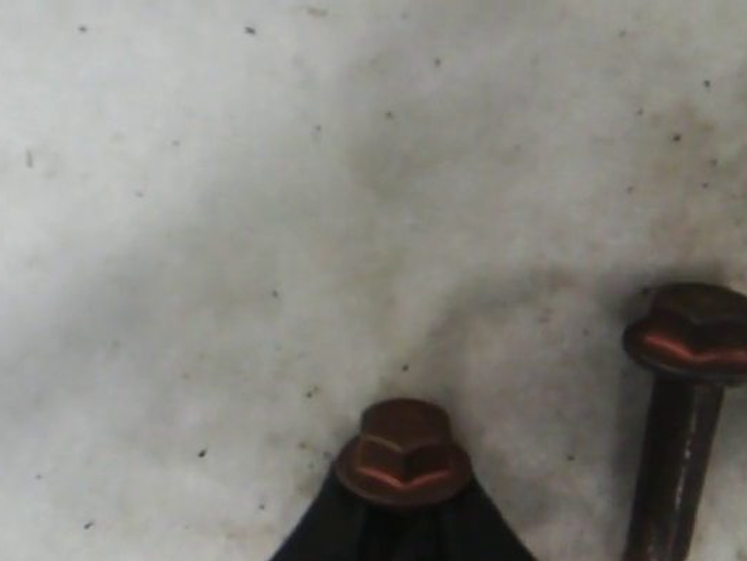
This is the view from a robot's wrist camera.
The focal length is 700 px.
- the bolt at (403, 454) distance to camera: 3.9 in
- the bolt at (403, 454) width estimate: 0.7 in
